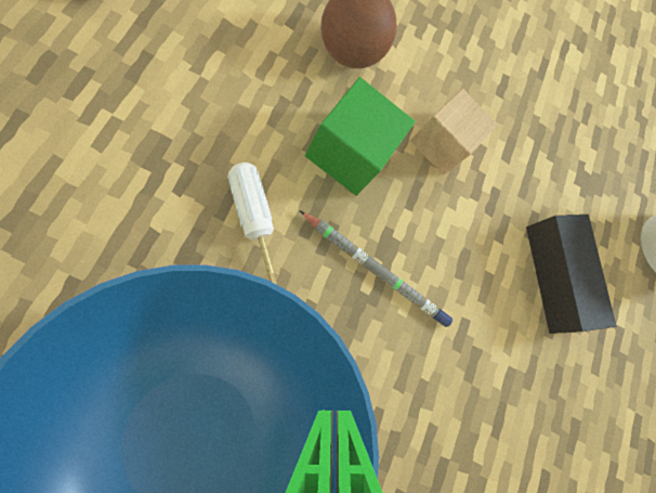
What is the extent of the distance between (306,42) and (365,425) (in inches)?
11.12

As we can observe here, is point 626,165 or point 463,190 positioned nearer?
point 463,190

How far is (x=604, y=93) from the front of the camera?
42.0 centimetres

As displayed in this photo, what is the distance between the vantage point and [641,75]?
0.442 metres

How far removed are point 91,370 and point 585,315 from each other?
325mm

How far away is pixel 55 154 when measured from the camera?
27.2 centimetres

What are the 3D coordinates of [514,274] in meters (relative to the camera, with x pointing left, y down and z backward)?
(-0.150, 0.023, -0.343)

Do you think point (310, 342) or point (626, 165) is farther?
point (626, 165)

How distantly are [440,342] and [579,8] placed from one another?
1.250 ft

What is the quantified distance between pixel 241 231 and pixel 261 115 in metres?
0.089

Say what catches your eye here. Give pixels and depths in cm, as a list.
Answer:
- bowl (166,397): 25.2 cm
- ball (358,27): 29.8 cm
- screwdriver (252,208): 27.7 cm
- block (358,137): 27.7 cm
- pen (379,270): 30.3 cm

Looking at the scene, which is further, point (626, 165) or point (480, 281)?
point (626, 165)

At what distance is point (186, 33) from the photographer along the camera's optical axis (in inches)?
12.43

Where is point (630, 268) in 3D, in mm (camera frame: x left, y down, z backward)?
(-267, 19, -377)

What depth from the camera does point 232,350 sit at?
0.263m

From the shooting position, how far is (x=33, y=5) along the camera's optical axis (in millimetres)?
290

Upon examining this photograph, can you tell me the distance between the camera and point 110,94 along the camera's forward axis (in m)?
0.290

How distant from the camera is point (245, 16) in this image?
1.089 ft
